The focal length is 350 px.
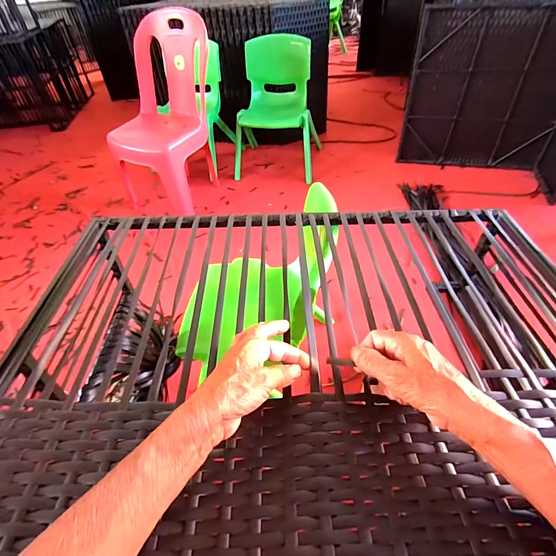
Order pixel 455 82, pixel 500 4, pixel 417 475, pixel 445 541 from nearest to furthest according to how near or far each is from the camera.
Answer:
pixel 445 541, pixel 417 475, pixel 500 4, pixel 455 82

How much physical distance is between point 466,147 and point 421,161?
189 mm

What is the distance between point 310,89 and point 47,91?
1655 millimetres

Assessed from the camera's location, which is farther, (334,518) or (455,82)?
(455,82)

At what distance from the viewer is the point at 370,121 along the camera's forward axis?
79.19 inches

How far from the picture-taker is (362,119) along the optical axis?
2014 mm

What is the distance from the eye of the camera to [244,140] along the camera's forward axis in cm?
188.5

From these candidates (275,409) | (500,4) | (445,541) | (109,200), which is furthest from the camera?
(109,200)

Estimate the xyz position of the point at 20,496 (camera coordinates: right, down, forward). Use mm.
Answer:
(-204, 173, 277)

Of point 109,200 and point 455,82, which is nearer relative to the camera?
point 455,82

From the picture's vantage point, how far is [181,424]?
256mm

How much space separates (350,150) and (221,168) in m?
0.661

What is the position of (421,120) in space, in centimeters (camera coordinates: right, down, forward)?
(63.8, -69.9, 155.3)

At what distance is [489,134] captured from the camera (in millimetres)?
1508

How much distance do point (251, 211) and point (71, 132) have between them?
1.514 m

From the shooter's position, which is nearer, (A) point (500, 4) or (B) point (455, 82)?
(A) point (500, 4)

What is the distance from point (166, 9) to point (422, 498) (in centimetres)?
162.2

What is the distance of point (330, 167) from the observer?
163.5 centimetres

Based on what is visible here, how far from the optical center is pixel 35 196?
1669 millimetres

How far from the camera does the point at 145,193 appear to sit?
1607 mm

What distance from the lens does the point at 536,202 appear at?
1430 mm

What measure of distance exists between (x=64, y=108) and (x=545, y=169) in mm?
2757

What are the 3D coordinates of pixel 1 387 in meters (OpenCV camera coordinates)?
(-0.280, 0.112, 0.355)
